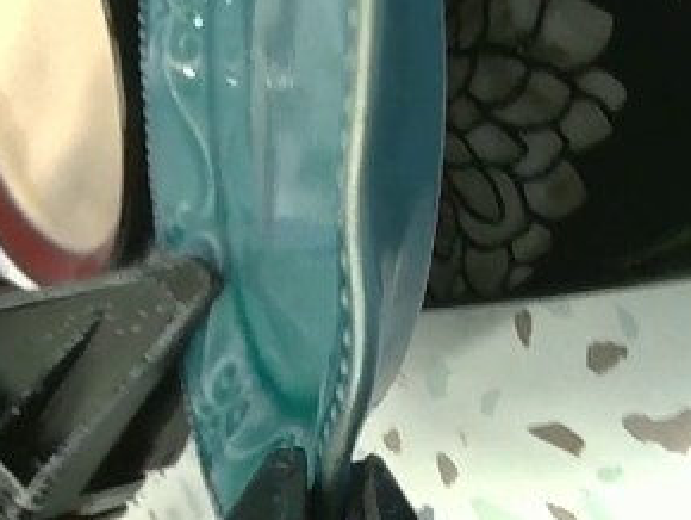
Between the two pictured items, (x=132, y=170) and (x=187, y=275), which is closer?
(x=187, y=275)

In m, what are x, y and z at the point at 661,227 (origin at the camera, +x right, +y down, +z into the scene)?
(0.060, -0.006, 0.181)

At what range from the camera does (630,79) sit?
0.189 m

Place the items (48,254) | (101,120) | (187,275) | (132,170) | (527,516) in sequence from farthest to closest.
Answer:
1. (48,254)
2. (101,120)
3. (132,170)
4. (527,516)
5. (187,275)

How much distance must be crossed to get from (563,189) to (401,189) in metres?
0.076

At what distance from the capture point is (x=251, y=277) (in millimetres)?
198

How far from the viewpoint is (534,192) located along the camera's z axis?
0.697 feet

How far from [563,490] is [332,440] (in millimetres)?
138

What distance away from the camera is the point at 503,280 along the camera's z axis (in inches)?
8.33

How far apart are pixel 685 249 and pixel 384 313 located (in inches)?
2.69

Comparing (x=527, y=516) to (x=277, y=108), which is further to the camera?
(x=527, y=516)

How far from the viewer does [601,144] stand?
197mm

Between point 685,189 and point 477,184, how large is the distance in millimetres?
59

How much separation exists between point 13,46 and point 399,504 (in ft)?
1.096

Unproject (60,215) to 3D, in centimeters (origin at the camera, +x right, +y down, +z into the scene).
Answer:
(-12.2, -1.8, 40.5)

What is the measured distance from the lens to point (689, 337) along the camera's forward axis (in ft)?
0.683

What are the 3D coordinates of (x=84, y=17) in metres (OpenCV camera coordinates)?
(-0.091, -0.083, 0.334)

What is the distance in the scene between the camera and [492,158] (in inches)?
8.78

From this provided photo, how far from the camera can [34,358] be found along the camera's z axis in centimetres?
25.5

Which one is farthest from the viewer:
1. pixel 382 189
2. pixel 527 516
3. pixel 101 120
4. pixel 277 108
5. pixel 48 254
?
pixel 48 254

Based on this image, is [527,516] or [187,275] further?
[527,516]

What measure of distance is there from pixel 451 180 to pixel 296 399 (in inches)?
2.97

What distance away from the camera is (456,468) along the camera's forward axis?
0.284 meters
